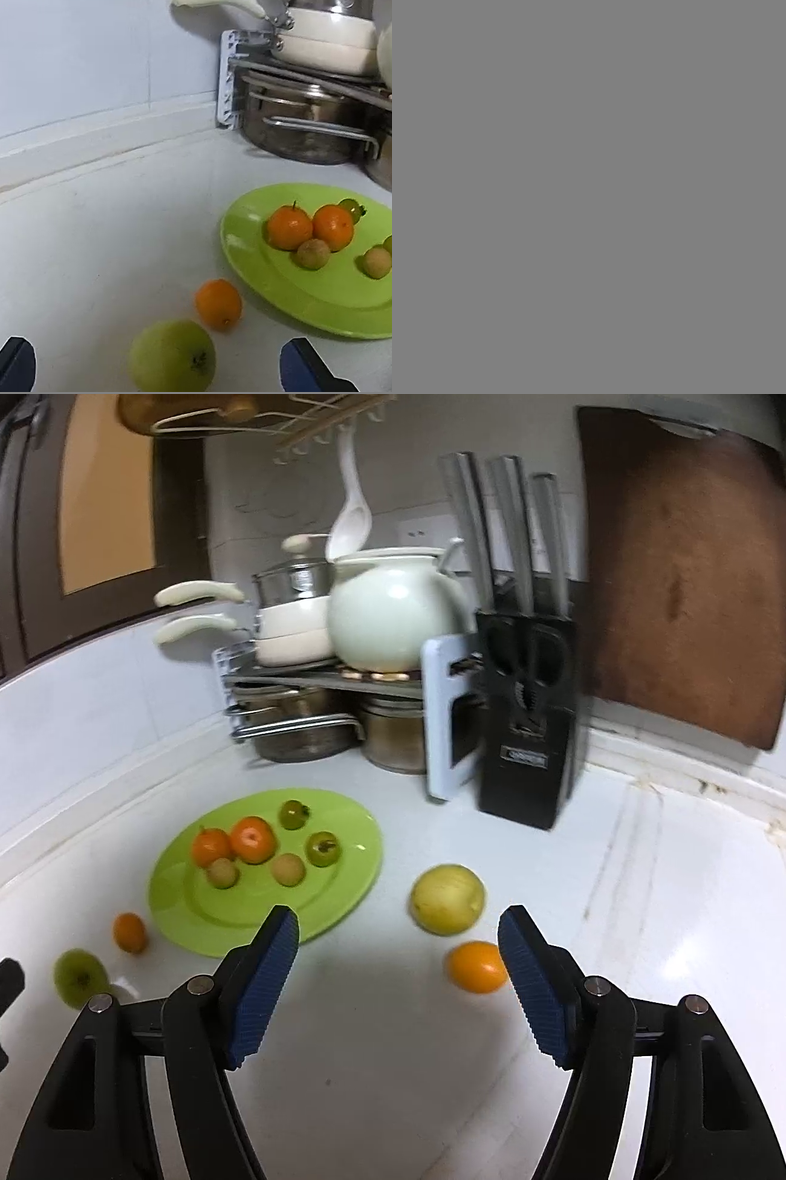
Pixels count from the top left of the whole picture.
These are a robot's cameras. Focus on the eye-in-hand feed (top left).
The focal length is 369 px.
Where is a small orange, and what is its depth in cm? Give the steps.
Location: (219, 303)
Endpoints: (207, 280), (231, 329)
Span in the image = √((231 − 207)² + (329 − 280)²) = 55 px
Actual span ≈ 3.8 cm
Distance = focal length × actual span ÷ span in the image = 369 × 3.8 ÷ 55 = 25.5 cm
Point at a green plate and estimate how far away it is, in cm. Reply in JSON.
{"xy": [389, 305], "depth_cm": 25.4}
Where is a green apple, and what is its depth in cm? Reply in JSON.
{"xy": [172, 362], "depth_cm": 18.5}
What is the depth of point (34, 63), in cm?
38.4
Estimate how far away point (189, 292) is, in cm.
28.7
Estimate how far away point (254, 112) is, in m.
0.499
